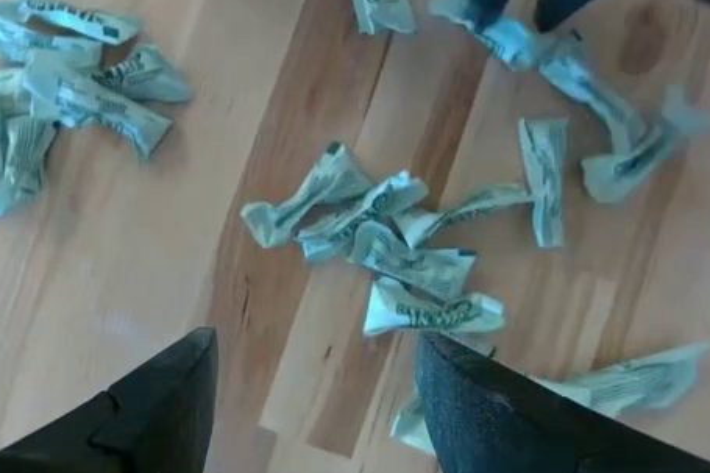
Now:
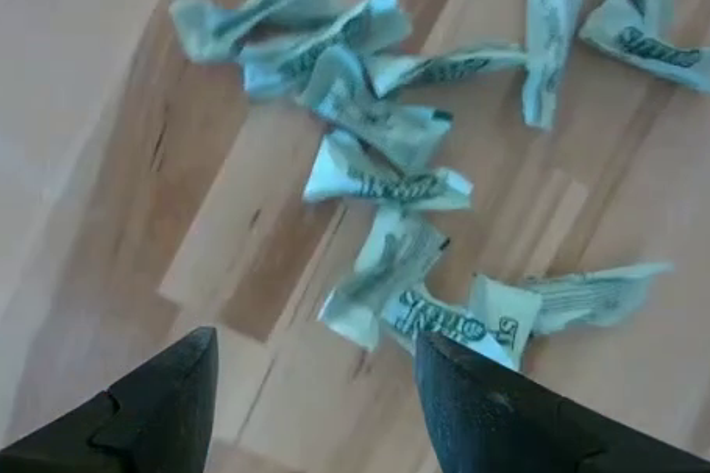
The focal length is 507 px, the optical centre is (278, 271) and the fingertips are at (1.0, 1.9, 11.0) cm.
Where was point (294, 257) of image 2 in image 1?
[364, 383]
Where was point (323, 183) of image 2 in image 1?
[378, 320]
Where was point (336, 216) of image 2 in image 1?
[393, 344]
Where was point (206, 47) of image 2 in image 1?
[271, 235]
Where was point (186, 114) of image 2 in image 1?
[262, 284]
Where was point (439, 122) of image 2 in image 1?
[465, 258]
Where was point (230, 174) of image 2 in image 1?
[302, 322]
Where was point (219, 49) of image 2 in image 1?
[281, 235]
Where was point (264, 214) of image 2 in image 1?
[334, 350]
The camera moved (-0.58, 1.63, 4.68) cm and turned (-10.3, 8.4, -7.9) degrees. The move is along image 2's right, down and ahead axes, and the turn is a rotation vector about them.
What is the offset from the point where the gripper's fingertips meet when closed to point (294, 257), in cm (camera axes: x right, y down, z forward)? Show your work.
Same point in image 1: (364, 383)
Lens distortion: small
With the camera's turn undone = (364, 383) rotated by (10.3, -8.4, 7.9) degrees = (278, 295)
Parallax in y = 295 - 257 = 38 px
Pixels from centre = 295 - 271 = 24 px
Depth = (focal length · move down - pixels from centre · move ahead) / parallax = (507 · 1.63 - 24 · 4.68) / 38 = (826.41 - 112.32) / 38 = 714.09 / 38 = 18.8 cm
Right of the camera = (x - centre x) · depth / focal length = (294 - 278) · 18.8 / 507 = 0.6 cm
Down from the camera = (y - centre y) · depth / focal length = (257 - 271) · 18.8 / 507 = -0.5 cm
Offset = (right, down, depth) - fingertips = (0.6, -0.5, 18.8) - (1.0, 1.9, 11.0) = (-0.4, -2.4, 7.8) cm
Would closing now pinch that exact spot? no
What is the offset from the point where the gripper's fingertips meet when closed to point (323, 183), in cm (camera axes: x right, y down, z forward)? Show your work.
Same point in image 1: (378, 320)
Lens distortion: small
With the camera's turn undone = (378, 320) rotated by (10.3, -8.4, 7.9) degrees = (301, 237)
Parallax in y = 237 - 183 = 54 px
Pixels from centre = 237 - 271 = -34 px
Depth = (focal length · move down - pixels from centre · move ahead) / parallax = (507 · 1.63 - (-34) · 4.68) / 54 = (826.41 - (-159.12)) / 54 = 985.53 / 54 = 18.3 cm
Right of the camera = (x - centre x) · depth / focal length = (323 - 278) · 18.3 / 507 = 1.6 cm
Down from the camera = (y - centre y) · depth / focal length = (183 - 271) · 18.3 / 507 = -3.2 cm
Offset = (right, down, depth) - fingertips = (1.6, -3.2, 18.3) - (1.0, 1.9, 11.0) = (0.6, -5.1, 7.3) cm
Would closing now pinch that exact spot? no
